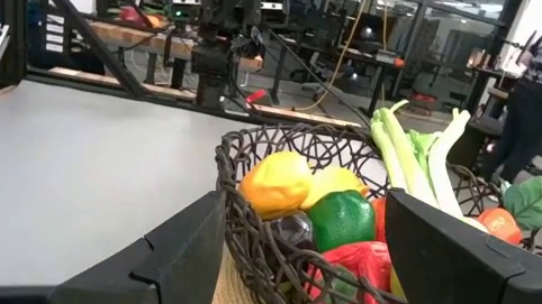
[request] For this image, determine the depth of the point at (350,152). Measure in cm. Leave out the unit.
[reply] 46.9
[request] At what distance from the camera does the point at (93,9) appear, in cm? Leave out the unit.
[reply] 170.6
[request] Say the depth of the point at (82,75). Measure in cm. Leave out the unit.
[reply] 79.0
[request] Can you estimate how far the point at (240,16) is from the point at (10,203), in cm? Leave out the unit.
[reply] 36.9
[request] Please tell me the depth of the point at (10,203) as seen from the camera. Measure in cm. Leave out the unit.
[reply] 36.0
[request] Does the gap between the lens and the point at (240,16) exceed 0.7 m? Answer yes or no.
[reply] no
